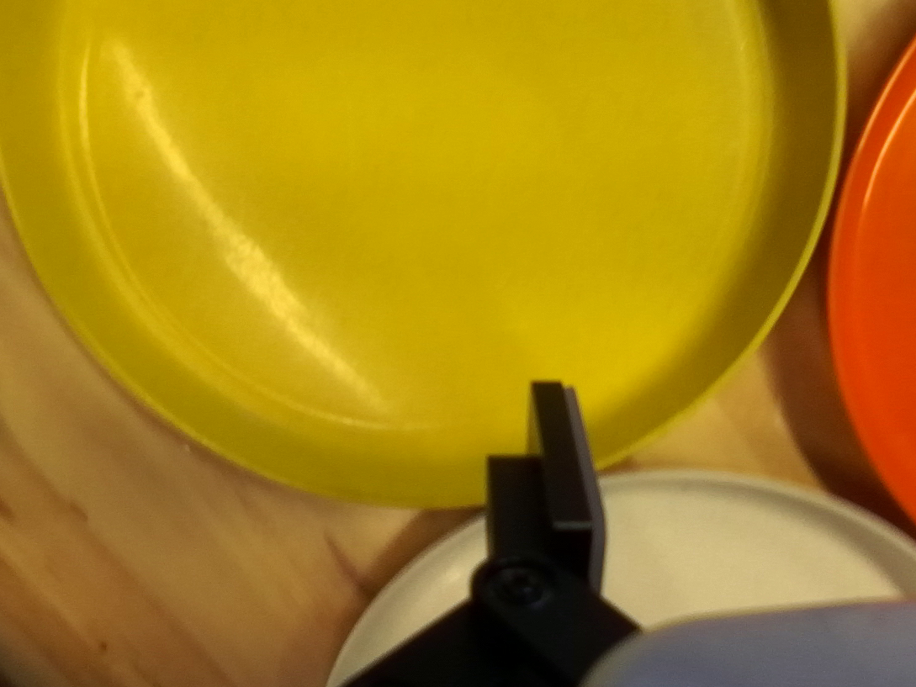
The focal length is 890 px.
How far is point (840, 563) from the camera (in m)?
0.32
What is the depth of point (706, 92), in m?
0.28
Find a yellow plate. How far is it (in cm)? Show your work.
Location: (411, 177)
Edge pixels: (18, 226), (818, 226)
Size in pixels = 818 − 18 = 800 px
True size ≈ 24.2 cm
Depth = focal length × true size ÷ size in pixels = 890 × 24.2 ÷ 800 = 26.9 cm
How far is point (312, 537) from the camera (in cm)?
32.4
